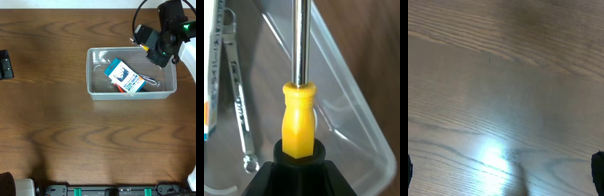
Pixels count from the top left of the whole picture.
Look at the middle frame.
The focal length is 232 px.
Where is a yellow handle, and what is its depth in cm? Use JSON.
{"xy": [298, 121], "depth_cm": 8.0}
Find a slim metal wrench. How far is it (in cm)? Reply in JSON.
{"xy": [235, 89], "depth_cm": 23.7}
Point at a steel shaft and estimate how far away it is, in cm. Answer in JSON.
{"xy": [301, 25], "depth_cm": 7.2}
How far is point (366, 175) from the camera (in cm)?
18.2
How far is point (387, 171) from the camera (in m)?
0.173
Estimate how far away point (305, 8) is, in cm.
7.1
